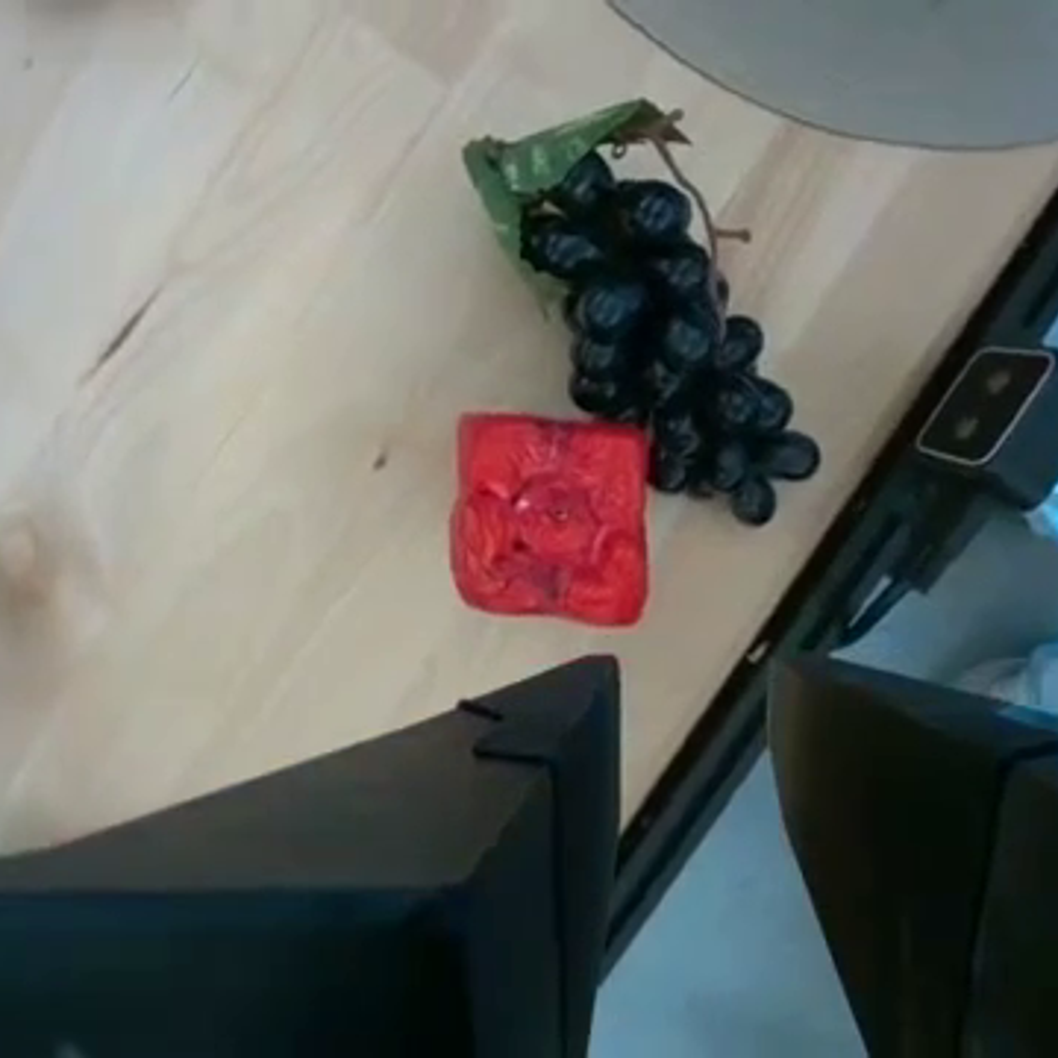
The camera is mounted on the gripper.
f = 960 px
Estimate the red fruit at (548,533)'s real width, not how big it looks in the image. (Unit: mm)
52
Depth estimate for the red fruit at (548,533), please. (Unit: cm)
26
